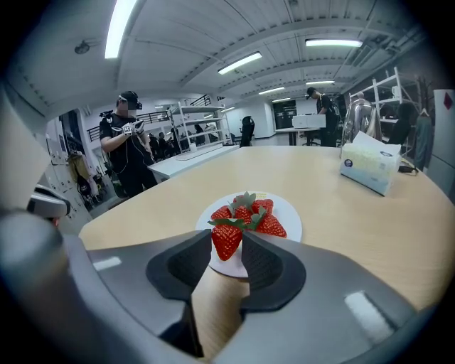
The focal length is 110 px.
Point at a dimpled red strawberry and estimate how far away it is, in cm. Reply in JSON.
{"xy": [223, 212], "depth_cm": 14.5}
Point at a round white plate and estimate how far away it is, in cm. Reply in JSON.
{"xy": [285, 212], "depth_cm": 14.1}
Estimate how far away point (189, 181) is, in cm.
36.8
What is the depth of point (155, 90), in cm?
230.2
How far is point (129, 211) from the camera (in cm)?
25.3
